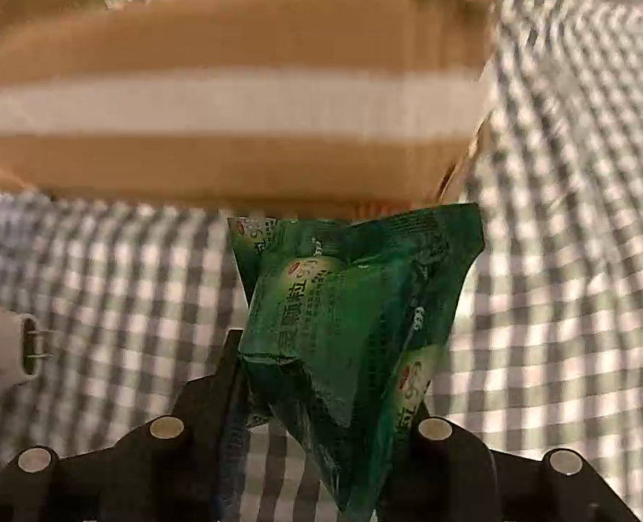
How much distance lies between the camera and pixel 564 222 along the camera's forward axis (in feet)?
0.66

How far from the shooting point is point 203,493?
6.7 cm

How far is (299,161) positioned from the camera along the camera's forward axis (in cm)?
17.1

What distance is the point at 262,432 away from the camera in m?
0.19

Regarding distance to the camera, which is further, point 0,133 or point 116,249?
point 116,249

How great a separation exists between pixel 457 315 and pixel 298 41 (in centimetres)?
13.6

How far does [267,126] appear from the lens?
0.15m

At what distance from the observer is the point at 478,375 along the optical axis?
0.18 meters

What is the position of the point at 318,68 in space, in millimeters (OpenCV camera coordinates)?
(0, -59, 127)

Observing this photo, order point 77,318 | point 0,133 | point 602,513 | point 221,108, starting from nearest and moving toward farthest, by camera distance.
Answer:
1. point 602,513
2. point 221,108
3. point 0,133
4. point 77,318

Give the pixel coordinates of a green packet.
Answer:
(357, 323)

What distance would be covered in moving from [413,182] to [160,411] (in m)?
0.16

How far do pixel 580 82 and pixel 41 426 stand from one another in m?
0.40

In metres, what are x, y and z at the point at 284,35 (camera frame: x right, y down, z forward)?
(-0.010, -0.065, 0.116)

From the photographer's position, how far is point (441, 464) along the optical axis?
0.242 feet

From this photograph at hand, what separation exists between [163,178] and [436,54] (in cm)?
13.5

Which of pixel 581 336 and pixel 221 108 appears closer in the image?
pixel 221 108

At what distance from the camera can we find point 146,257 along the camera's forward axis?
8.98 inches
